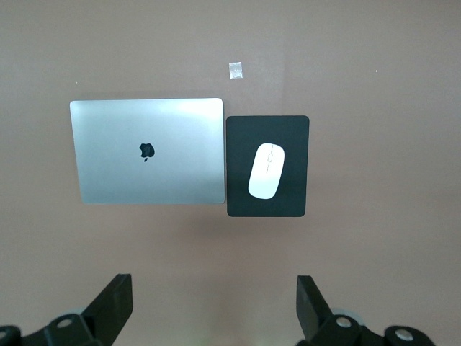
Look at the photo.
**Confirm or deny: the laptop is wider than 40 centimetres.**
no

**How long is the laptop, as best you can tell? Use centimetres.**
30 centimetres

